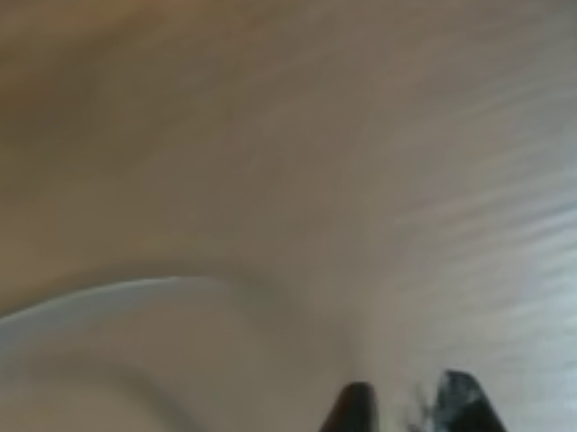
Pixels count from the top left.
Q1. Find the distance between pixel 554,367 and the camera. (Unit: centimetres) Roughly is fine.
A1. About 23 cm from the camera.

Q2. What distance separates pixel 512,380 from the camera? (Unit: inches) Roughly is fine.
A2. About 9 in.

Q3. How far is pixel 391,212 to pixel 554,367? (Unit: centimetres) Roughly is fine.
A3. I'd say 6 cm.

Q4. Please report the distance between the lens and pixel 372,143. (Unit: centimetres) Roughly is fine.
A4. Approximately 23 cm.

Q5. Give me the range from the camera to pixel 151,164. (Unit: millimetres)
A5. 280 mm, roughly.

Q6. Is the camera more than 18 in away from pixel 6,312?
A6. no

